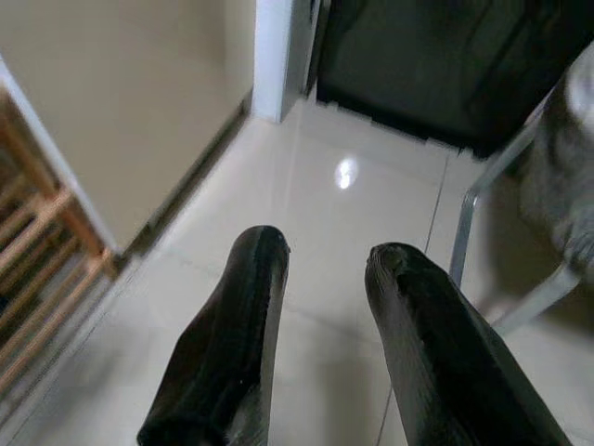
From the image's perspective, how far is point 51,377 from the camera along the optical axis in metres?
0.704

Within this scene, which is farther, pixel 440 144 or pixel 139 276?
pixel 440 144

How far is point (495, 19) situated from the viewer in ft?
2.805

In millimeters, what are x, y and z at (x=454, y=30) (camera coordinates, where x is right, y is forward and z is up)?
(376, 896, 450)

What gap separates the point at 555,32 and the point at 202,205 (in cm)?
90.2

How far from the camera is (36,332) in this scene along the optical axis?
669 millimetres

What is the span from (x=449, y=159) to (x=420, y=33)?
0.351 meters

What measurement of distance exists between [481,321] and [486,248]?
973mm

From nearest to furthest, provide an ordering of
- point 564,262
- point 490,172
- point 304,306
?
point 564,262 < point 304,306 < point 490,172

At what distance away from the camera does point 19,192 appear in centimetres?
52.6

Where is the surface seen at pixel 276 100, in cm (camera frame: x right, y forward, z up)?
(-5.9, 105.3, 32.9)

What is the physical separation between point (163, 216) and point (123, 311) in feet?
0.767

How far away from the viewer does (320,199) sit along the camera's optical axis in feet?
3.158

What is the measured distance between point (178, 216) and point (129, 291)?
8.03 inches

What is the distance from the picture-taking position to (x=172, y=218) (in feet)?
2.949

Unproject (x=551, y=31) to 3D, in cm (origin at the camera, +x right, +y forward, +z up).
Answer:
(57.1, 84.2, 42.0)

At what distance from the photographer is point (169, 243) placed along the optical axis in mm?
871

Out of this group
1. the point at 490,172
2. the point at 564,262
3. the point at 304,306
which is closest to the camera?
the point at 564,262

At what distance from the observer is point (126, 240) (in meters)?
0.718

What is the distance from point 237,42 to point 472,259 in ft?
2.443

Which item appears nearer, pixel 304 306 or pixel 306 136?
pixel 304 306

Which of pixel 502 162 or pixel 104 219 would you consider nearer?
pixel 104 219

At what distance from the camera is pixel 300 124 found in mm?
1094
